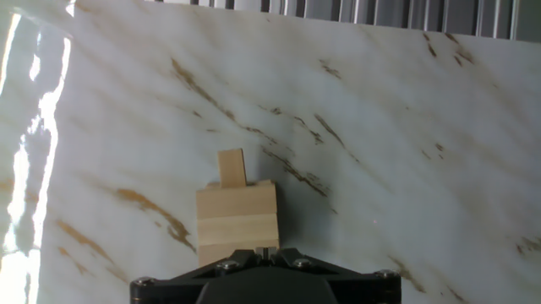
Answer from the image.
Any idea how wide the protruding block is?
~1.0 inches
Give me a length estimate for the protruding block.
~1.4 inches
